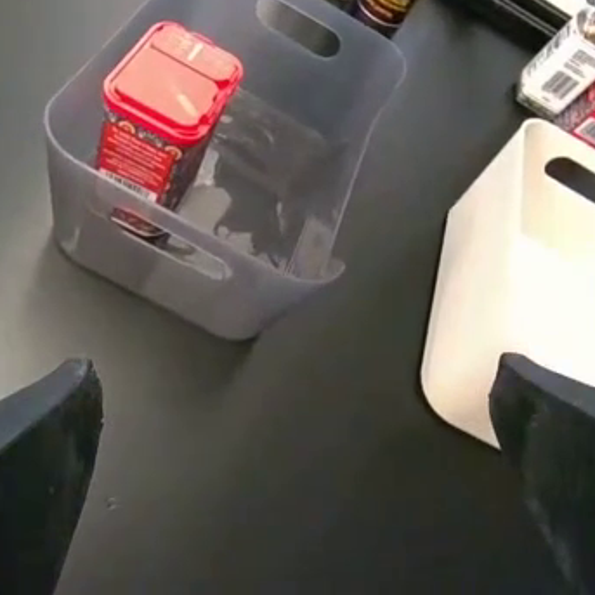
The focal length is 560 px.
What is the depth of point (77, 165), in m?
0.211
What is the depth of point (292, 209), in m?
0.352
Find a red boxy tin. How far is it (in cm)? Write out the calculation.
Position in the image: (172, 84)
Opposite edges: (104, 84), (210, 134)
Size in the image = sqrt((210 - 104)**2 + (134 - 84)**2) = 117 px
Actual size ~ 4.7 cm
Depth = focal length * actual size / size in the image = 560 * 4.7 / 117 = 22.5 cm
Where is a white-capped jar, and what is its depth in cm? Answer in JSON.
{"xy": [580, 54], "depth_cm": 47.8}
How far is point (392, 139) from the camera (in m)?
0.429
